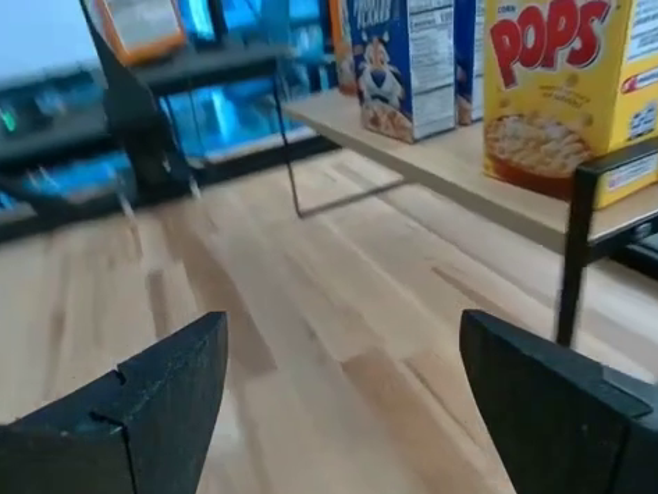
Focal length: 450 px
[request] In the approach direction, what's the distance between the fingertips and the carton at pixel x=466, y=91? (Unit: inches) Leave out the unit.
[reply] 10.3
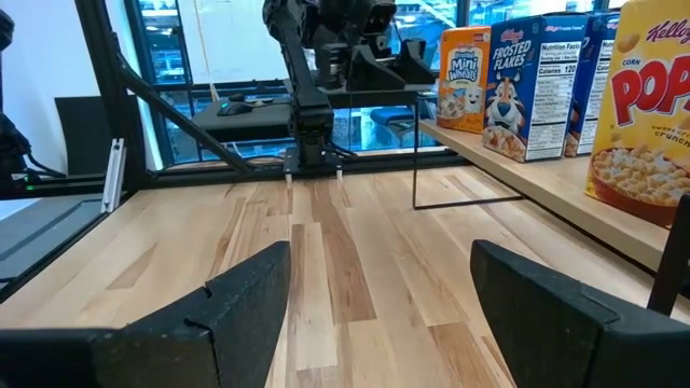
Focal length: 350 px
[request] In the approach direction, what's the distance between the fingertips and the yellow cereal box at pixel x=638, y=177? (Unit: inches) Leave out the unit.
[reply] 3.9
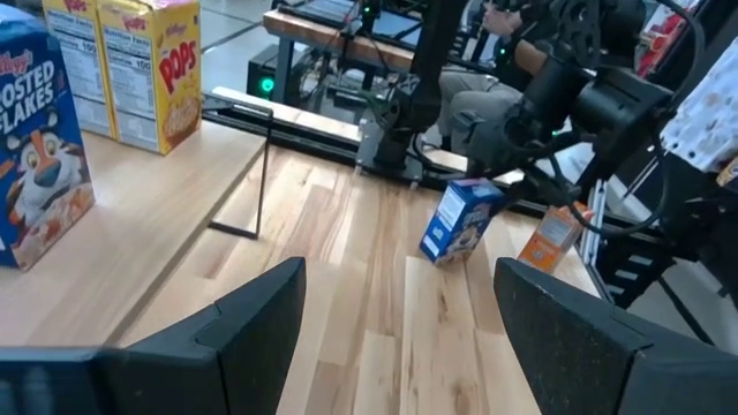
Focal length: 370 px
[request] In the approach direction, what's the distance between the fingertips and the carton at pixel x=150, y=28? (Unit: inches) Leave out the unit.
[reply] 8.1
